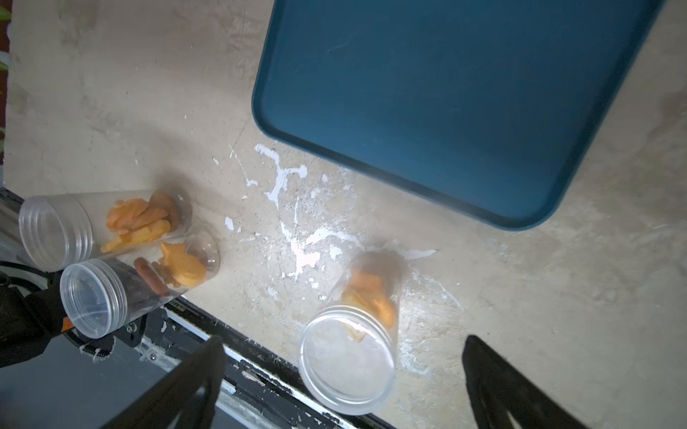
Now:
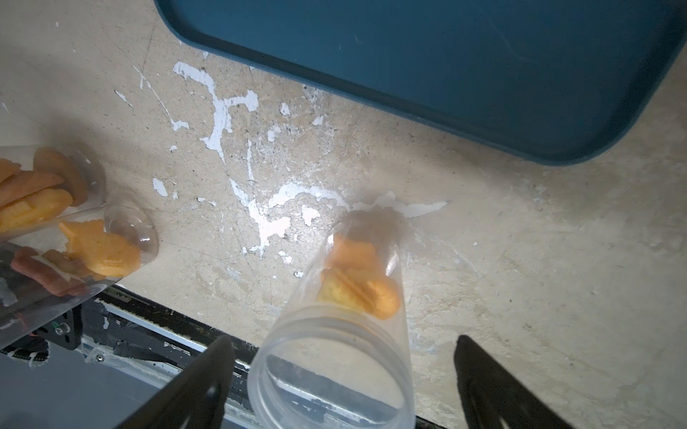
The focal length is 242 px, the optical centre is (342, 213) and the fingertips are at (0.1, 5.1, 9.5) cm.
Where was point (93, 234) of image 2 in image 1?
[180, 253]
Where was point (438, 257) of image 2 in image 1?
[430, 292]
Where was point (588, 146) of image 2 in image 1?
[531, 218]
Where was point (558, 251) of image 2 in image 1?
[522, 295]
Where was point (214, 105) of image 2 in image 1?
[277, 172]
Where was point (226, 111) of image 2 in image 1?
[285, 176]
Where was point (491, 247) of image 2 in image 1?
[470, 288]
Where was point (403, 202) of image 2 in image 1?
[404, 248]
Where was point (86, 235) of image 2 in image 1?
[175, 253]
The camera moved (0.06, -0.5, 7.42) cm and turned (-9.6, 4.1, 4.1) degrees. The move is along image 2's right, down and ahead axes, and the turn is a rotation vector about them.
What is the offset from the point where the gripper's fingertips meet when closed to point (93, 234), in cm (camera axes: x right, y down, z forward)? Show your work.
Same point in image 1: (180, 253)
Lens distortion: small
Without the rotation = (180, 253) rotated by (9.6, -4.1, -4.1) degrees = (159, 226)
Disparity in x = 159 - 93 = 66 px
Pixels from centre = 159 - 342 = -183 px
Depth = (focal length * move right - pixels from centre * move ahead) / disparity = (242 * 0.06 - (-183) * 7.42) / 66 = (14.52 - (-1357.86)) / 66 = 1372.38 / 66 = 20.8 cm
Right of the camera = (x - centre x) * depth / focal length = (93 - 342) * 20.8 / 242 = -21.4 cm
Down from the camera = (y - centre y) * depth / focal length = (234 - 213) * 20.8 / 242 = 1.8 cm
Offset = (right, down, depth) - fingertips = (-21.4, 1.8, 20.8) - (0.1, 5.1, 9.5) = (-21.5, -3.3, 11.3) cm
Is that point where the fingertips would close? no
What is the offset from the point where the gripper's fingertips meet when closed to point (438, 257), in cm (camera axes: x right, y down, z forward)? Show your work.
Same point in image 1: (430, 292)
Lens distortion: small
Without the rotation = (430, 292) rotated by (9.6, -4.1, -4.1) degrees = (412, 242)
Disparity in x = 412 - 438 = -26 px
Pixels from centre = 412 - 342 = 70 px
Depth = (focal length * move right - pixels from centre * move ahead) / disparity = (242 * 0.06 - 70 * 7.42) / (-26) = (14.52 - 519.4) / (-26) = -504.88 / (-26) = 19.4 cm
Right of the camera ~ 7.8 cm
Down from the camera ~ 3.3 cm
Offset = (right, down, depth) - fingertips = (7.8, 3.3, 19.4) - (0.1, 5.1, 9.5) = (7.7, -1.8, 9.9) cm
Is that point where the fingertips would close? no
